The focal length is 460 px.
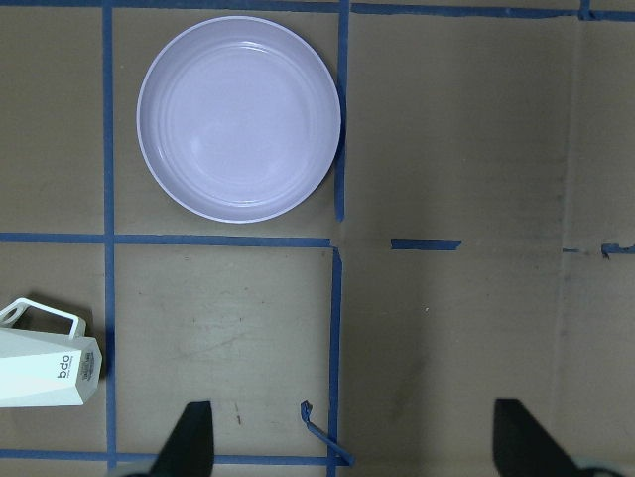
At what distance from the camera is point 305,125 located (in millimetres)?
471

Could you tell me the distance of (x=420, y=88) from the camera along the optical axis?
474 mm

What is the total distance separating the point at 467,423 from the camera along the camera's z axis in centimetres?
50.3

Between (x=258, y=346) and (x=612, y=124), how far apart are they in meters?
0.439

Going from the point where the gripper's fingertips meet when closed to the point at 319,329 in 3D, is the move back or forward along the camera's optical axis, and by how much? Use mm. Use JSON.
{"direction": "forward", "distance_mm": 334}

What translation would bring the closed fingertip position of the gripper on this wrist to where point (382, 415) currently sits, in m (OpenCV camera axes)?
(0.055, 0.133, 0.341)

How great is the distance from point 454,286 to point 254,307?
215 millimetres

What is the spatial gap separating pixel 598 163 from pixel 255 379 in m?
0.429

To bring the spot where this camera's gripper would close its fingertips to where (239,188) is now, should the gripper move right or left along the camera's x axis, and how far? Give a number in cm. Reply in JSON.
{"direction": "left", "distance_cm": 9.6}

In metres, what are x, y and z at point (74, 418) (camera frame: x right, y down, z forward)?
(-0.267, 0.194, 0.500)

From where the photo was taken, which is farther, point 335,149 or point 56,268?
point 56,268

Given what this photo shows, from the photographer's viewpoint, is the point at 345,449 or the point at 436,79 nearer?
the point at 436,79

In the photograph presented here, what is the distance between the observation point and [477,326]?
0.495m

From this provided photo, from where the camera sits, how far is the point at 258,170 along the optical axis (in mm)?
475

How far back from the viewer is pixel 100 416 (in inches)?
19.70

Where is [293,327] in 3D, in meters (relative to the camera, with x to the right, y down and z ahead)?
(-0.029, 0.093, 0.494)

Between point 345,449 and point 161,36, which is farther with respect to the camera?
point 345,449

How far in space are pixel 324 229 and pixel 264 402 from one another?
0.200m

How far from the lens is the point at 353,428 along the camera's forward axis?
1.649ft

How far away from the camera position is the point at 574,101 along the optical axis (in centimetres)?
47.6

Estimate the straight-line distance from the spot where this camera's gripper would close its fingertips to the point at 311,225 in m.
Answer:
0.333

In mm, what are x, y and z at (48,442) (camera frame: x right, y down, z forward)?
(-298, 222, 502)

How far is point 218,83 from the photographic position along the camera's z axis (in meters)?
0.468

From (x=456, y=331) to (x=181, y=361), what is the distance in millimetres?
299

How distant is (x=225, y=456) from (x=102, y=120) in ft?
1.251
